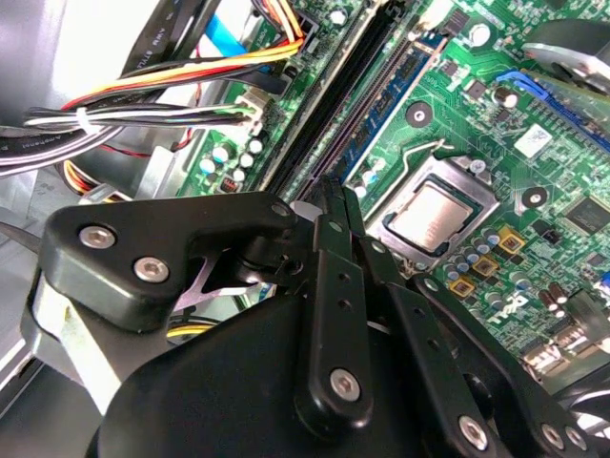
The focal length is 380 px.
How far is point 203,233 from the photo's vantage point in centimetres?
9.4

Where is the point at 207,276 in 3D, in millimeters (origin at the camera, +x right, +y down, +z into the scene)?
(-28, 15, 109)

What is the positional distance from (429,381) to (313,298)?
2.9 centimetres

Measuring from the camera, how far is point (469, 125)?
0.174m

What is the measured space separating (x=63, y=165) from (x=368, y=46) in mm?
144

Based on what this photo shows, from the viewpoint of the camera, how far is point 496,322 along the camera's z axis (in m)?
0.235

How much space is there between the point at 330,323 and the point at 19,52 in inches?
8.64

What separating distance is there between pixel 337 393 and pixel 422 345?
0.097 ft

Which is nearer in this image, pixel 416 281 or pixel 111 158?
pixel 416 281

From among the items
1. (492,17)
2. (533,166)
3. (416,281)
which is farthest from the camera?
(533,166)

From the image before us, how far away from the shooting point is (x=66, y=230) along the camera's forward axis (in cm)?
7.3

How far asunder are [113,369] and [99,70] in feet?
0.596

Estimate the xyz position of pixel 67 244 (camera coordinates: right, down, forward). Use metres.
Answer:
(-0.045, 0.004, 0.071)

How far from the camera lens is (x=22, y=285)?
144 mm

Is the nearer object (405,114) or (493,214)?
(405,114)

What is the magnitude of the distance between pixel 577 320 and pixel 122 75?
25.9 cm

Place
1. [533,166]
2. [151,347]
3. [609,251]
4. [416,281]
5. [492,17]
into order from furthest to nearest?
1. [609,251]
2. [533,166]
3. [492,17]
4. [416,281]
5. [151,347]

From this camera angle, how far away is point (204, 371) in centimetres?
6.4

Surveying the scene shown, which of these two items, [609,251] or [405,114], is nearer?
[405,114]

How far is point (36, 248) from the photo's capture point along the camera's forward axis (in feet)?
0.497

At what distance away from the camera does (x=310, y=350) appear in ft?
0.234

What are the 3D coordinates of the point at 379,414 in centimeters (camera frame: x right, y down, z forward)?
(1.5, 3.6, 7.2)

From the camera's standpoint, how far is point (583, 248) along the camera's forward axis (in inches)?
7.96
